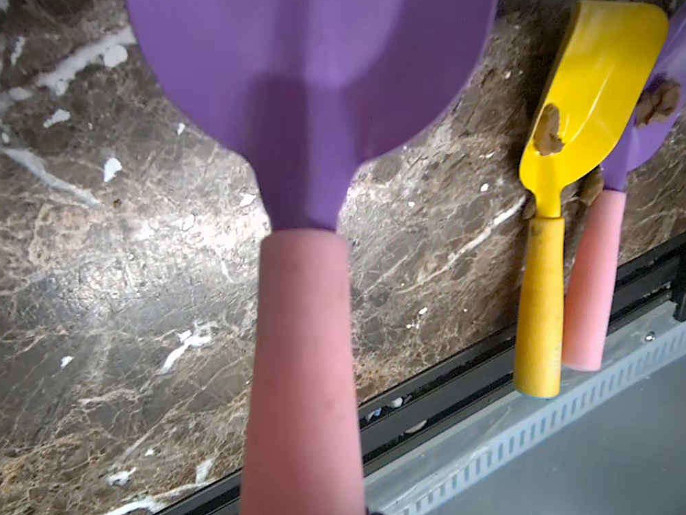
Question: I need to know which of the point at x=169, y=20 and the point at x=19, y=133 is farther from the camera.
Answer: The point at x=19, y=133 sits farther back.

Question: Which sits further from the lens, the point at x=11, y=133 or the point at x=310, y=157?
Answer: The point at x=11, y=133 is the farther one.

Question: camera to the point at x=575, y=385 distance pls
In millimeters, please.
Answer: About 389 millimetres.

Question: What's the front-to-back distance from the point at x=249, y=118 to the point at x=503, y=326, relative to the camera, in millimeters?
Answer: The gap is 226 millimetres.

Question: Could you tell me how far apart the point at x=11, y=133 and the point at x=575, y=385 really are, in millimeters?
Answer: Just about 406 millimetres.

